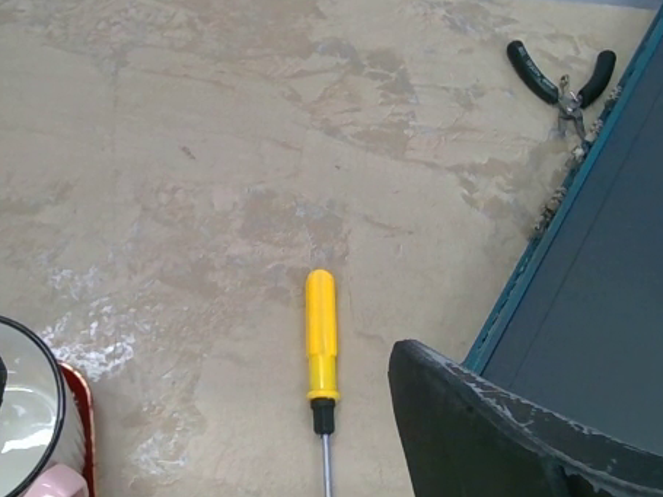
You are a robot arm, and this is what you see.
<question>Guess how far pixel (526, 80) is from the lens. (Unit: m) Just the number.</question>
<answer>0.511</answer>
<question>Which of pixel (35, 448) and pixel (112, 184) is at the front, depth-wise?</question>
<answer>pixel (35, 448)</answer>
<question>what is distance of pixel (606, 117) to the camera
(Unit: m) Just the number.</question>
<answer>0.461</answer>
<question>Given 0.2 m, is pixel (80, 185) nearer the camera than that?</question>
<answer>no</answer>
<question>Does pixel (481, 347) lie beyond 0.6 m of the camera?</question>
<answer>no</answer>
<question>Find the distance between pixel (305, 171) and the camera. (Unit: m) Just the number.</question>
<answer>0.439</answer>
